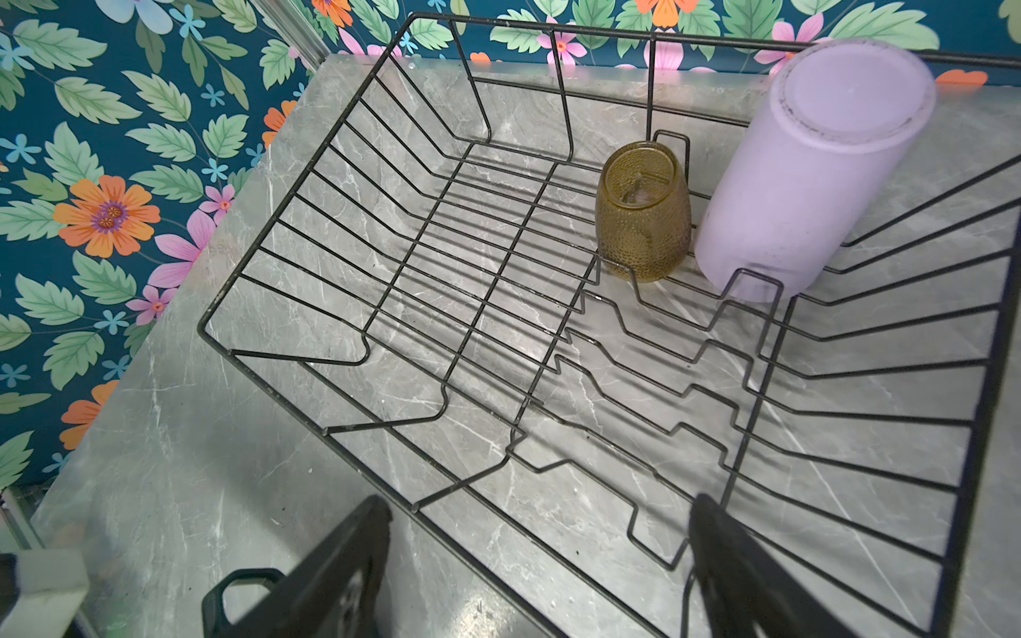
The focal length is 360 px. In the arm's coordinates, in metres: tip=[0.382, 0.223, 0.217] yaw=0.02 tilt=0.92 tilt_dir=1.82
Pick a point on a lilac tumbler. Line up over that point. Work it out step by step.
Lilac tumbler: at (801, 165)
Spot straight below the gripper: (610, 489)
Error right in the image ≈ 0.112 m
Error up in the image ≈ 0.126 m
Image right, in the arm's axes = (cos(yaw), sin(yaw)) = (cos(0.02), sin(0.02)) = (1.000, 0.020)
Image up, in the arm's axes = (-sin(yaw), cos(yaw)) = (-0.020, 1.000)
Move = error right · image right + error up · image up = 0.112 · (1.000, 0.020) + 0.126 · (-0.020, 1.000) = (0.109, 0.128) m
Goal = tip + move = (0.382, 0.223) + (0.109, 0.128) = (0.491, 0.351) m
Distance to move = √(0.109² + 0.128²) = 0.168 m
Lined up before the move (within 0.02 m)? 0.168 ≥ 0.02, so no
